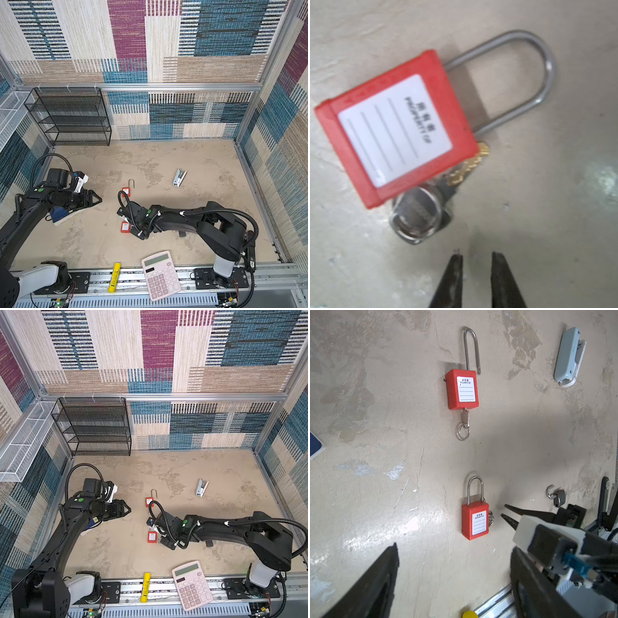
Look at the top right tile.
In this picture, how far from the camera is pixel (506, 153)?
[A] 2.2 cm
[B] 3.7 cm
[C] 6.2 cm
[D] 10.6 cm
[D]
hey which is further back, the key near (416, 215) or the small red plastic padlock near (396, 128)
[A] the key
[B] the small red plastic padlock
[A]
Need depth of pixel (402, 266) from the camera.
[A] 5.6 cm
[B] 11.2 cm
[B]
From the small red plastic padlock near (396, 128), how far is pixel (402, 266)?
[A] 3.0 cm
[B] 6.3 cm
[B]
Pixel (431, 133) is how far from the key near (416, 215)?
[A] 4.2 cm
[B] 12.9 cm
[C] 7.4 cm
[A]
How far is pixel (571, 266) beyond pixel (509, 32) as seen from the camera?
2.2 cm.
Less than 20 cm between the lens and pixel (431, 133)?
[A] No
[B] Yes
[B]
